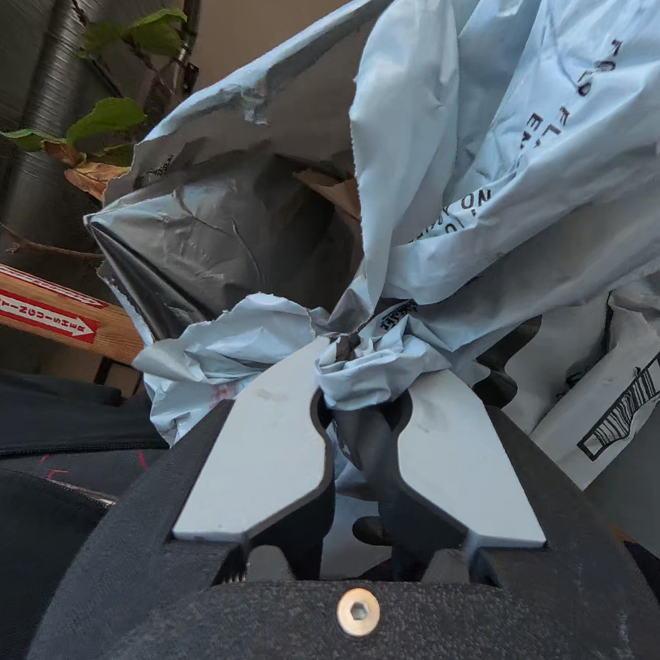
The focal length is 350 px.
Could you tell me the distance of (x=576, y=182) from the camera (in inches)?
3.07

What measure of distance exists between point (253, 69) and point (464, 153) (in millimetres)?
113

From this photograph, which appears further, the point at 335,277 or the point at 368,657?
the point at 335,277

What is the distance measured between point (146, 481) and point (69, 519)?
22.4 centimetres

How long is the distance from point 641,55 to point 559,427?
178 mm

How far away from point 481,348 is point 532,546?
2.62 inches

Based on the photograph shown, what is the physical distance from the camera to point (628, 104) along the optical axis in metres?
0.068

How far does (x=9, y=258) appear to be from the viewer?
101.21 inches

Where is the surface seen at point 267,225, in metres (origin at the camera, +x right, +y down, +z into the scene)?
(-0.047, -0.079, 0.291)

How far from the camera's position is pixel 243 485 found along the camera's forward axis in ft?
0.231

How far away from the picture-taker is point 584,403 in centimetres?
19.1

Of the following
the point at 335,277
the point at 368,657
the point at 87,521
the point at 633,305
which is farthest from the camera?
the point at 335,277

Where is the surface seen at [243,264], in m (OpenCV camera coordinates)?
(-0.064, -0.048, 0.285)

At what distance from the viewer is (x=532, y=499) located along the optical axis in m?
0.064

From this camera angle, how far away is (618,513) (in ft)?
1.115

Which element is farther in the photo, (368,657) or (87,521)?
(87,521)

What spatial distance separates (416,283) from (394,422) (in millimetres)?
41

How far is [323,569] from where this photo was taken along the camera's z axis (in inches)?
8.42

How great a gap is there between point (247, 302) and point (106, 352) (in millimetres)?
1676

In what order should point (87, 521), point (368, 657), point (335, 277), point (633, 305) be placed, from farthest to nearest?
point (335, 277) → point (87, 521) → point (633, 305) → point (368, 657)

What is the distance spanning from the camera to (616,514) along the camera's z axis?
34.0 centimetres

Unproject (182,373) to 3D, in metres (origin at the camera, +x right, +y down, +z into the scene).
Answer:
(-0.063, 0.020, 0.158)
